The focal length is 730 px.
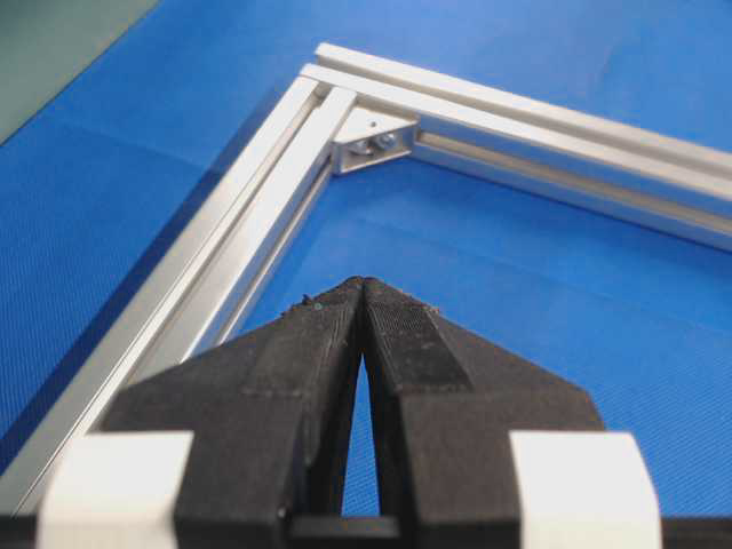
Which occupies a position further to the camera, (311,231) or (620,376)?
(311,231)

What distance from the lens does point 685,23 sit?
1.449 ft

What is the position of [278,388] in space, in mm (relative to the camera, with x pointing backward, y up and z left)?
(-79, -13, 8)

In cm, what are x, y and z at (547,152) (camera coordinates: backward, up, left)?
(-31.8, 5.1, -8.5)

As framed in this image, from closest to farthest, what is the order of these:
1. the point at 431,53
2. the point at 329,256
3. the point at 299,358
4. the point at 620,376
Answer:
1. the point at 299,358
2. the point at 620,376
3. the point at 329,256
4. the point at 431,53

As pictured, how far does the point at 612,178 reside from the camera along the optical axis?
318mm

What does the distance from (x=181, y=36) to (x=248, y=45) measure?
0.039m

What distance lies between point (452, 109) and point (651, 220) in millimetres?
101

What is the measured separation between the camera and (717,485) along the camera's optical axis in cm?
24.9

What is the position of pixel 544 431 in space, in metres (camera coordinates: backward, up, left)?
(-0.070, -0.015, -0.018)

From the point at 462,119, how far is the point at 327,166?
0.065 meters

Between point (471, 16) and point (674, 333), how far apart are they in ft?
0.770

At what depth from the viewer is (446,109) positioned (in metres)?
0.332

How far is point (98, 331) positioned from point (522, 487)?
24.2cm

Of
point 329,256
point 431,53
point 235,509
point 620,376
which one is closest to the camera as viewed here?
point 235,509

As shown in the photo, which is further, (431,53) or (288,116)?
(431,53)

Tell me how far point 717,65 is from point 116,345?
1.193 feet

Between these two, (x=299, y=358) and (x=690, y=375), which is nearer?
(x=299, y=358)

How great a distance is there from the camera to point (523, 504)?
6.2 cm

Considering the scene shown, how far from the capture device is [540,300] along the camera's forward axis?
0.297 metres

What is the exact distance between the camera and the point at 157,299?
0.847 feet

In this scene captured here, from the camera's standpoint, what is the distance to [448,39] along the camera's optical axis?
0.417 metres

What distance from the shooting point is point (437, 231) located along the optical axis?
1.049 ft
